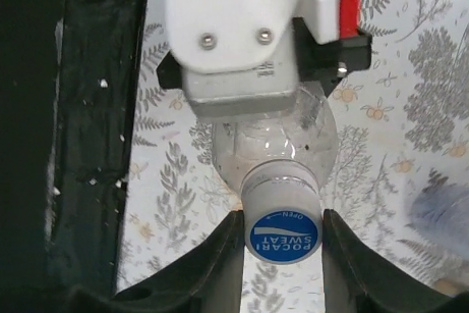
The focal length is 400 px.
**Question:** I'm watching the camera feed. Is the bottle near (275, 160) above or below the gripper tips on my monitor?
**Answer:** above

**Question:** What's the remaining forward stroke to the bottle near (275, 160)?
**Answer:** 0.025 meters

